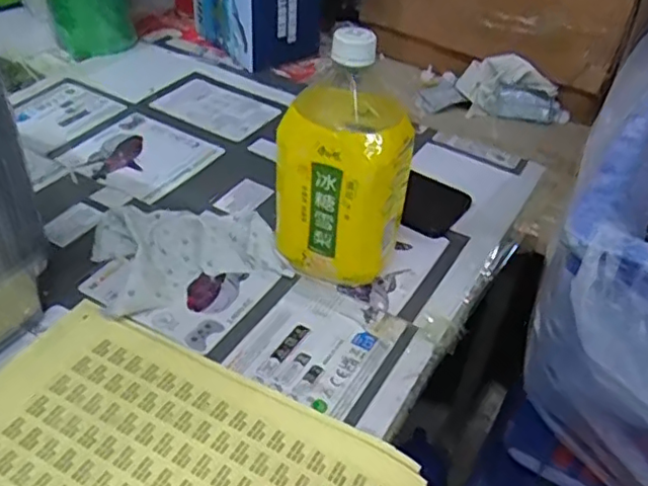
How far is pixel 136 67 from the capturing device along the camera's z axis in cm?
85.2

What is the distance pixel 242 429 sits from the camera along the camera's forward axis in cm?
43.1

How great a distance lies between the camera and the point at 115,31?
2.799ft

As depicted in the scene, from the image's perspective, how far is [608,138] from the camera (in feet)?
1.885

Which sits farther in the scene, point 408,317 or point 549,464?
point 549,464

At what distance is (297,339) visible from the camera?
503 millimetres

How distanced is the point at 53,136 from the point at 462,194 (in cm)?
43.7

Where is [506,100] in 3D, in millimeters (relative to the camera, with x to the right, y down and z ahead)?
(231, -180, 823)

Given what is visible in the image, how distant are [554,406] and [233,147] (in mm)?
414

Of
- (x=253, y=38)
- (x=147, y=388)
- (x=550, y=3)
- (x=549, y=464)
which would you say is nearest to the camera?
(x=147, y=388)

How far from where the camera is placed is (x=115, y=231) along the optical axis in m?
0.554

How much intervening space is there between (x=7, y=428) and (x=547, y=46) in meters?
0.685

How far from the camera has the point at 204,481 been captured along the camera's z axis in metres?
0.402

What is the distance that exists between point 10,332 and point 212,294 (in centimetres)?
15.2

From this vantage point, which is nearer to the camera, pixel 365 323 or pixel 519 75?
pixel 365 323

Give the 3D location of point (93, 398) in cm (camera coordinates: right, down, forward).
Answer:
(-15.7, 10.6, 44.2)

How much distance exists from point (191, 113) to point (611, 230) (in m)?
0.479

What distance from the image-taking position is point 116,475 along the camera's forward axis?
40.2 centimetres

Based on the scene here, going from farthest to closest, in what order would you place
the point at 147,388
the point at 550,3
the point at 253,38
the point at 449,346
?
the point at 253,38 > the point at 550,3 > the point at 449,346 > the point at 147,388

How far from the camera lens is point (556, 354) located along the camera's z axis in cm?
54.7

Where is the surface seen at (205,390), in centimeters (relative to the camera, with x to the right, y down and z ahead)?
(-8.3, 10.3, 45.4)

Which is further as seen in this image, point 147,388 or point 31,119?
point 31,119
